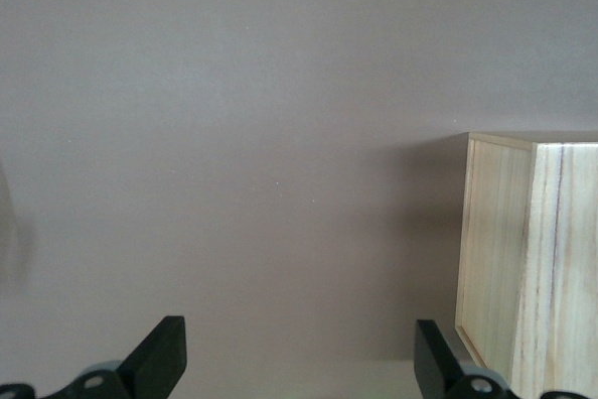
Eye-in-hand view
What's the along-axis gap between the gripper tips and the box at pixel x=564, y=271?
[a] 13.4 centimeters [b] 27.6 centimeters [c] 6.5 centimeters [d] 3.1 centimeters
b
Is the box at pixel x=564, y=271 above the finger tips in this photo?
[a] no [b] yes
b
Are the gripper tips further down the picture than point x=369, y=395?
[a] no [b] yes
a
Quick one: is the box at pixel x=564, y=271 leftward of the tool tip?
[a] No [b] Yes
a
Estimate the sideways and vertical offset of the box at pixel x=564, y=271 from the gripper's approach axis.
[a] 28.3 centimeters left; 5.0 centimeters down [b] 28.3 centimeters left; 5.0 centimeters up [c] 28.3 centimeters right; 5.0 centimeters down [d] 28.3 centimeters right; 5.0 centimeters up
c
